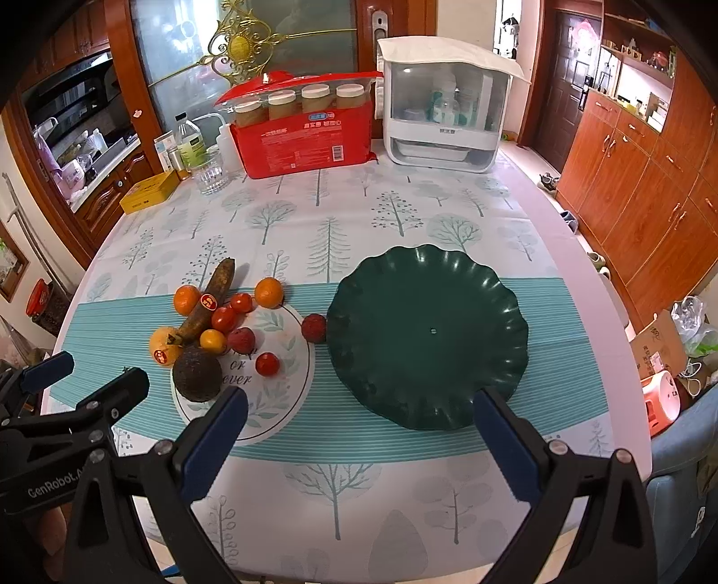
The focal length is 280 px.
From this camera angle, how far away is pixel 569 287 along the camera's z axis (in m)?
0.358

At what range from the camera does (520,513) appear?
0.198m

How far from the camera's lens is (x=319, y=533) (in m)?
0.206

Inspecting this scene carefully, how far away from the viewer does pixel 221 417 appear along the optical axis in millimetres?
85

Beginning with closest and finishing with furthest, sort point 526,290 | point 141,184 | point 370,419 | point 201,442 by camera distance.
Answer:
1. point 201,442
2. point 370,419
3. point 526,290
4. point 141,184

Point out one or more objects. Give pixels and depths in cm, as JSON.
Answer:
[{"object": "empty dark green scalloped plate", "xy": [426, 335], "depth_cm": 31.8}]

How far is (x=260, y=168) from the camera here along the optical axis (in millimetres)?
523

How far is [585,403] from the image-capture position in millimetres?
255

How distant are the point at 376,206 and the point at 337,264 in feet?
0.496

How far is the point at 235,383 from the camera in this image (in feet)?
0.977

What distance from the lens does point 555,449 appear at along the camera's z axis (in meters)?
0.062

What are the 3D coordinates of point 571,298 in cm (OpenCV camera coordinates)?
(34.2, -1.6, 34.6)

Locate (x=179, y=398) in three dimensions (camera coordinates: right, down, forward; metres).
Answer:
(-0.233, 0.116, 0.285)

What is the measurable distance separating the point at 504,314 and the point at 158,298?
52.9cm

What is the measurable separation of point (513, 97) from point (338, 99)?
308.7 cm

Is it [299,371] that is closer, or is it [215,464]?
[215,464]

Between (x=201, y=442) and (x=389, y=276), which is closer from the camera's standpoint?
(x=201, y=442)

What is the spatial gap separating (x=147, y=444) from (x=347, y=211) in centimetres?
48.4
